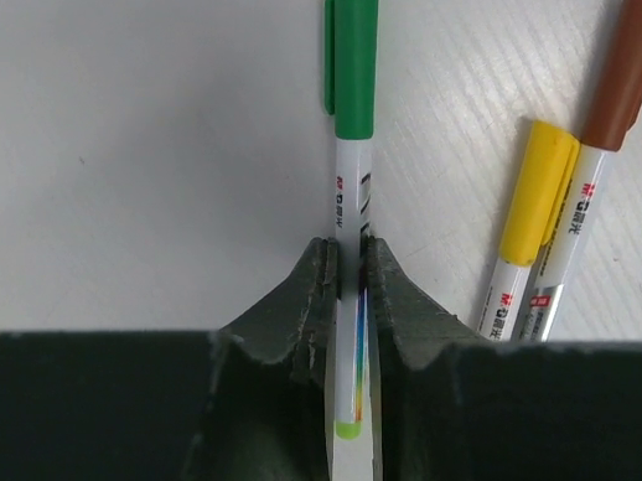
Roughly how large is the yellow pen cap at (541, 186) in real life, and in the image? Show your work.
True size ≈ 4.0 cm
Edge pixels: (519, 264), (558, 128)
Size in pixels = sqrt((558 - 519)^2 + (264 - 128)^2) = 141 px
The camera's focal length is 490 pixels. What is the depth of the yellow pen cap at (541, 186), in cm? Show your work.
Depth = focal length * true size / size in pixels = 490 * 4.0 / 141 = 13.9 cm
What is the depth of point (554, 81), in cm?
13.6
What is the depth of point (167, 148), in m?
0.145
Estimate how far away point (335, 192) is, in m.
0.147
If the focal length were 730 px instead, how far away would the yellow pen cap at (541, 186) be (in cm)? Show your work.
Depth = focal length * true size / size in pixels = 730 * 4.0 / 141 = 20.7 cm
